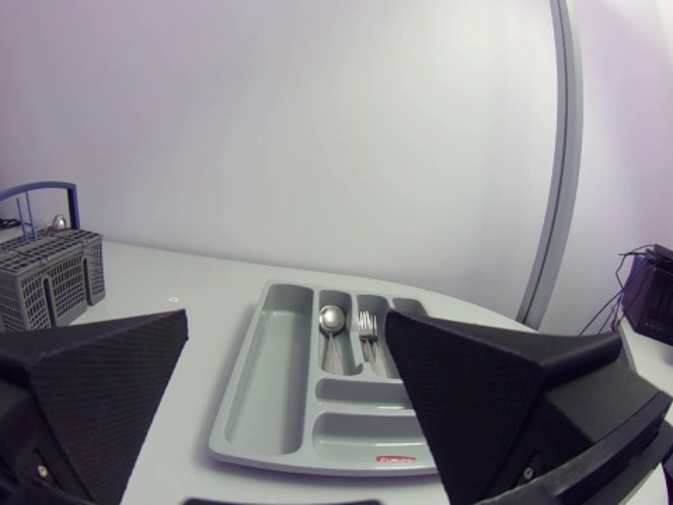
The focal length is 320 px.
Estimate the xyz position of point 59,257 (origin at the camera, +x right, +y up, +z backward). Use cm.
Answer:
(-38.7, -1.3, -32.5)

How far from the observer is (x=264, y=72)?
2.214 ft

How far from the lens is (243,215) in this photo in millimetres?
773

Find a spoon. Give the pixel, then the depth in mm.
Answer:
(331, 319), 527 mm

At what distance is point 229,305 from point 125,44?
0.77 meters

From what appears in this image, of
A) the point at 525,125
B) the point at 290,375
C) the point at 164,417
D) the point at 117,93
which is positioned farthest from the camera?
the point at 525,125

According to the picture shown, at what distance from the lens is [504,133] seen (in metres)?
0.77

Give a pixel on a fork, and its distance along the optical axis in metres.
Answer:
(369, 330), 0.528 metres

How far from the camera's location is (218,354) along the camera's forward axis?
40.9 cm

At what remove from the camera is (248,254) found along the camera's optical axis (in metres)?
0.80

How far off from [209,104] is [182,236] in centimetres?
35.3

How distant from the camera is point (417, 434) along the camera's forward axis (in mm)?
304

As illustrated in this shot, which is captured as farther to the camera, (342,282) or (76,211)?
(342,282)

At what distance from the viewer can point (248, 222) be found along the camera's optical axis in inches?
30.67

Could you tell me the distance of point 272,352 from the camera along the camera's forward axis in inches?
17.28

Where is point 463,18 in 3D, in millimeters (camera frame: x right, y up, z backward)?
(386, 636, -665)

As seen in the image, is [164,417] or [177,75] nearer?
[164,417]

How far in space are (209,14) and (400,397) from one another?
916 millimetres

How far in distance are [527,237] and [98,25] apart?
1.45 metres
